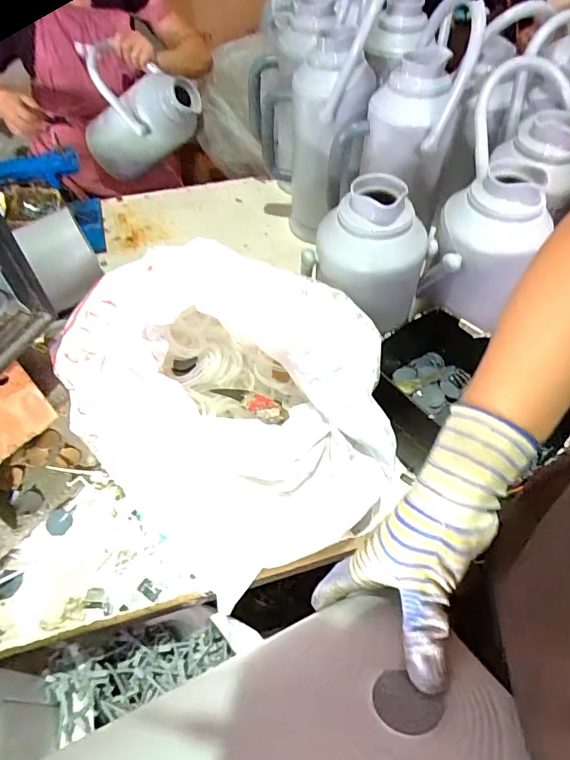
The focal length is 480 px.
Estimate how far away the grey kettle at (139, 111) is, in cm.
110.8
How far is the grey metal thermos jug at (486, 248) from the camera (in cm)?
70.9
